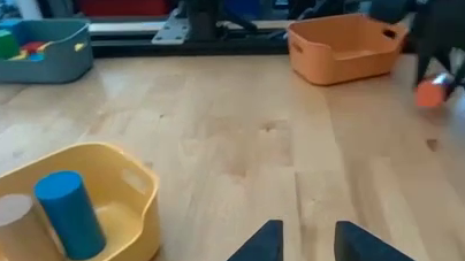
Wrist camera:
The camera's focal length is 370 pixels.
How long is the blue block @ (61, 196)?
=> 6.6 cm.
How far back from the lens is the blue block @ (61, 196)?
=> 24.0 cm.
